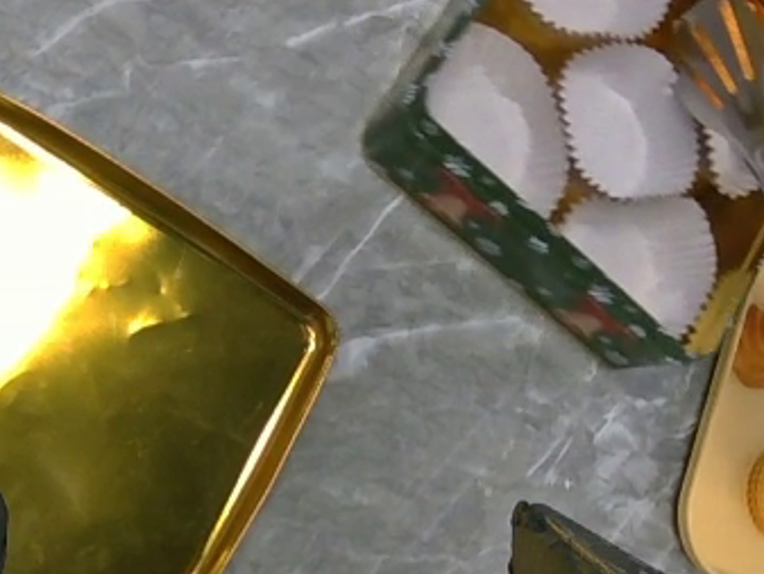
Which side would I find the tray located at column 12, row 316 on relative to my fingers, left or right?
Left
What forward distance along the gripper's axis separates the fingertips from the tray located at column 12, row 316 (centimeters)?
Around 15.1 centimeters
